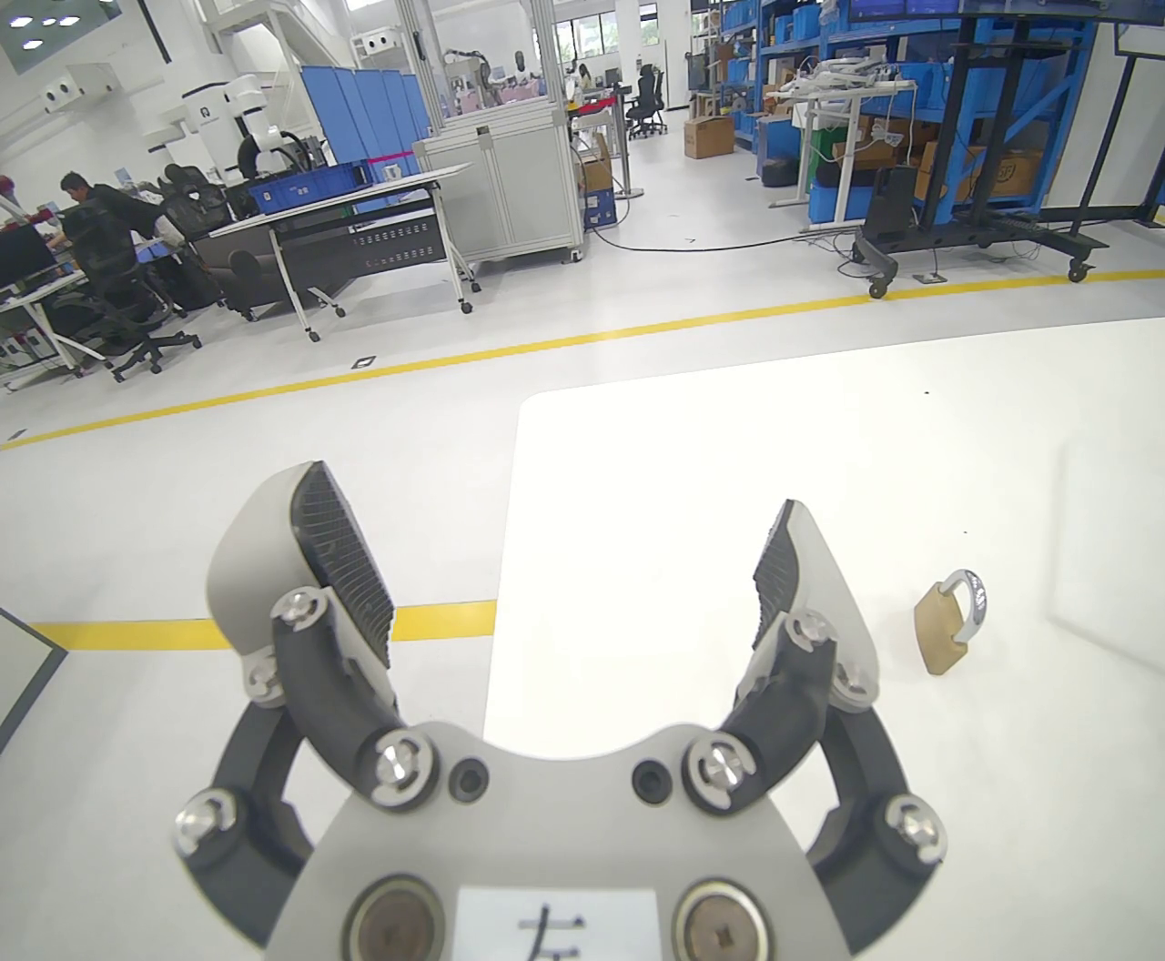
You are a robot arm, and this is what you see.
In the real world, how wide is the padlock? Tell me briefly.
Width-wise, the padlock comes in at 3.5 centimeters.
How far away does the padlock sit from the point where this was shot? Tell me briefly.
The camera is separated from the padlock by 23.5 centimeters.
